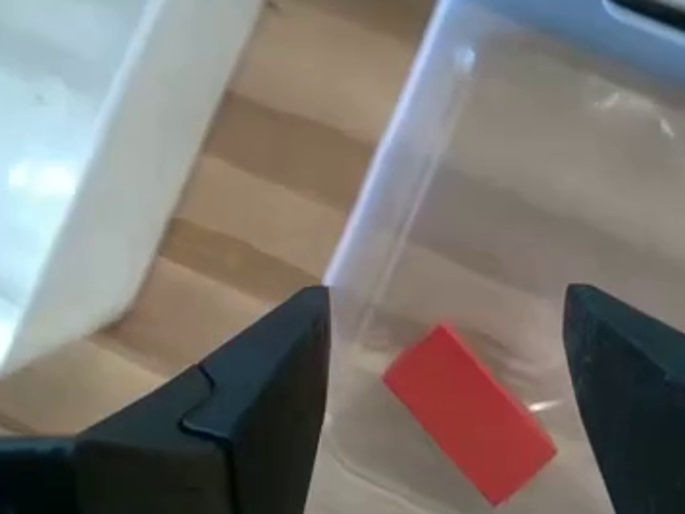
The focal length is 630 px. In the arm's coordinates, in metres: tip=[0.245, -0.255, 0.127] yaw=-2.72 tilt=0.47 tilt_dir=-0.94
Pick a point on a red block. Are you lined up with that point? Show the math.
Red block: pixel (491, 436)
Where the gripper would land: (459, 287)
Offset right in the picture: about 0.011 m
Offset up in the picture: about -0.053 m
Picture right, in the arm's axes = (cos(yaw), sin(yaw)) = (cos(-2.72), sin(-2.72)) = (-0.912, -0.409)
Picture up, in the arm's axes = (-sin(yaw), cos(yaw)) = (0.409, -0.912)
Move = offset right * picture right + offset up * picture up = 0.011 * (-0.912, -0.409) + (-0.053) * (0.409, -0.912) = (-0.032, 0.044) m
Target = tip + move = (0.245, -0.255) + (-0.032, 0.044) = (0.213, -0.211) m
Length of the move = sqrt((-0.032)^2 + 0.044^2) = 0.054 m
Lined up (within 0.02 m)? 0.054 >= 0.02, so no
